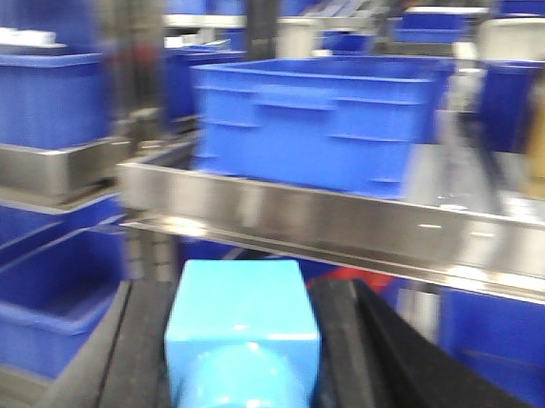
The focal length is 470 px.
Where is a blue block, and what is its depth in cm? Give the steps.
Location: (242, 337)
Edge pixels: (165, 345), (319, 345)
Size in the image = 319 - 165 = 154 px
Real size ≈ 2.9 cm
Depth = focal length * real size / size in the image = 470 * 2.9 / 154 = 8.9 cm
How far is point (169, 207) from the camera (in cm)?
73.6
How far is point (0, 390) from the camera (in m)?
1.15
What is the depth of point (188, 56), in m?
1.09
